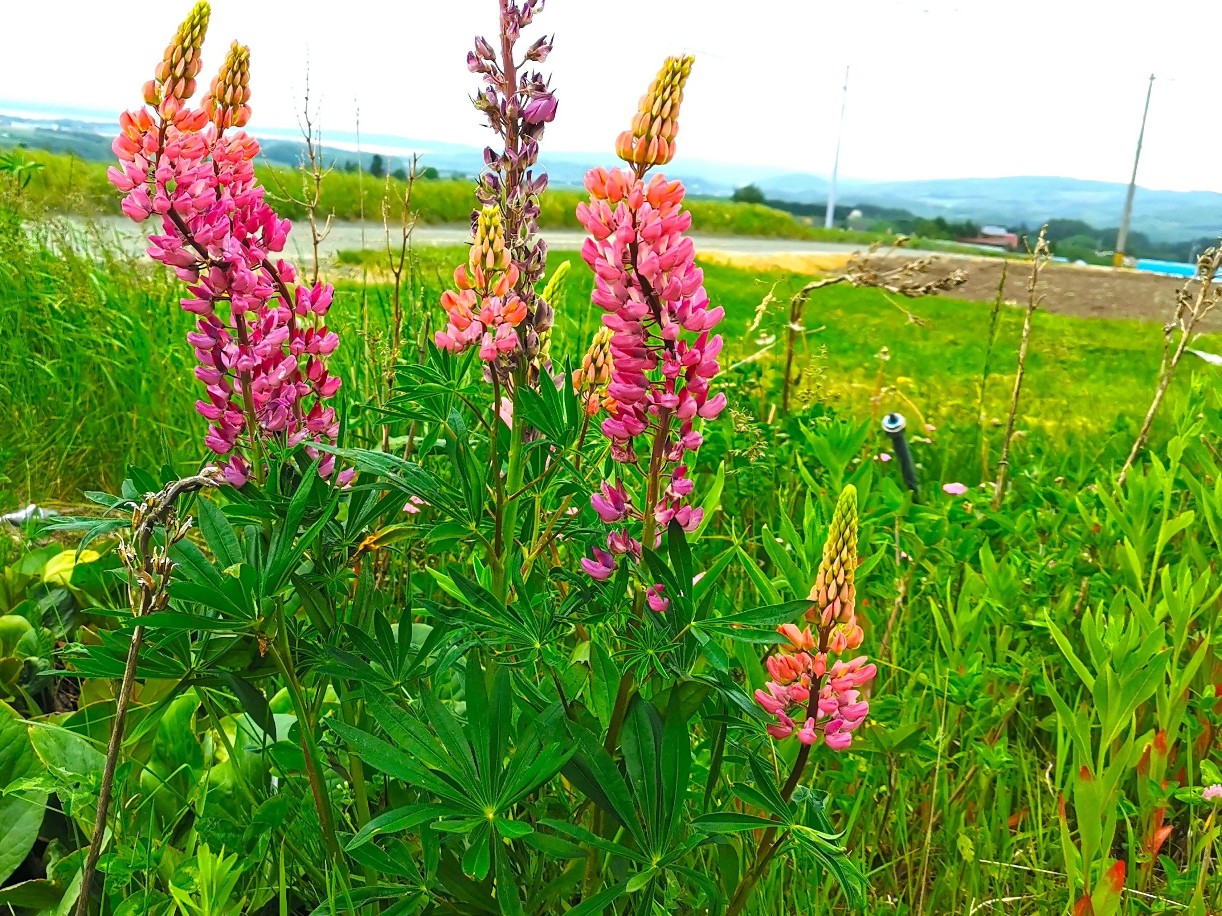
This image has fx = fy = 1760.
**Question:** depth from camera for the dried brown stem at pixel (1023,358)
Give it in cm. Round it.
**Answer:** approximately 189 cm

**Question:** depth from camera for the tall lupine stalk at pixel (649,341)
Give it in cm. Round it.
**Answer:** approximately 117 cm

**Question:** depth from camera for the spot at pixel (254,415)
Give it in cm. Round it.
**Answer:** approximately 124 cm

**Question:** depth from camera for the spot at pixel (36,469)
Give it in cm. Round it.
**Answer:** approximately 229 cm

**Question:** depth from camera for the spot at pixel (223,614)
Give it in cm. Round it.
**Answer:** approximately 120 cm

